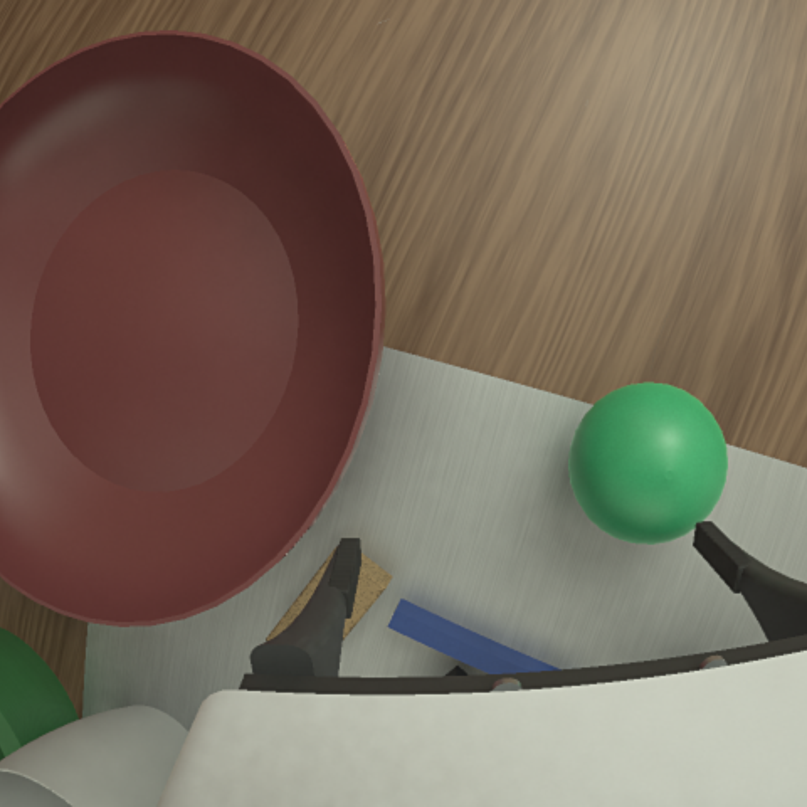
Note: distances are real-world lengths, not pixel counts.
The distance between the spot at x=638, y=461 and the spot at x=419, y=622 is 10.9 cm.
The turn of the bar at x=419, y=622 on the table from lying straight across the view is 25 degrees.
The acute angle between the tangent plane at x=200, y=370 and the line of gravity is 90 degrees.
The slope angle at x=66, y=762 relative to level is 87 degrees.
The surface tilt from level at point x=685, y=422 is 38 degrees.
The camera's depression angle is 81 degrees.
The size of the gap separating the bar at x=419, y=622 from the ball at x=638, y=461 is 6.6 cm.
